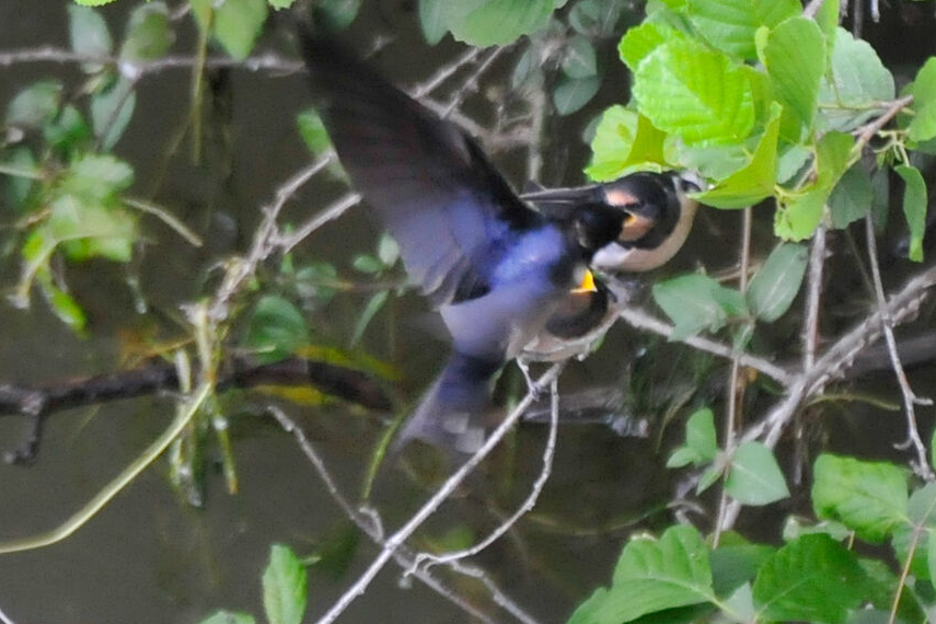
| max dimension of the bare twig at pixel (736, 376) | 16.9 cm. |
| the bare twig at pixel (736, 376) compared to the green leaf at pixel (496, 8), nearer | The green leaf. |
